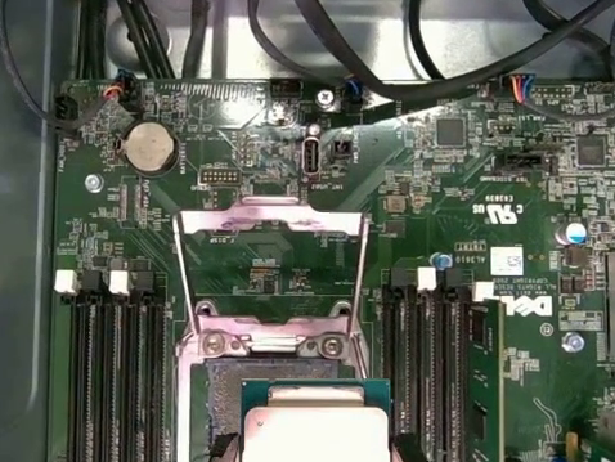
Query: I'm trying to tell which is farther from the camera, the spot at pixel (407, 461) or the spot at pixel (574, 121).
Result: spot at pixel (574, 121)
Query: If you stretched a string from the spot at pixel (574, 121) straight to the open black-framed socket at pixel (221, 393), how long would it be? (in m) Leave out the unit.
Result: 0.182
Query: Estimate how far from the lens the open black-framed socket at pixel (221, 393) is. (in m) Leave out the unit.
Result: 0.199
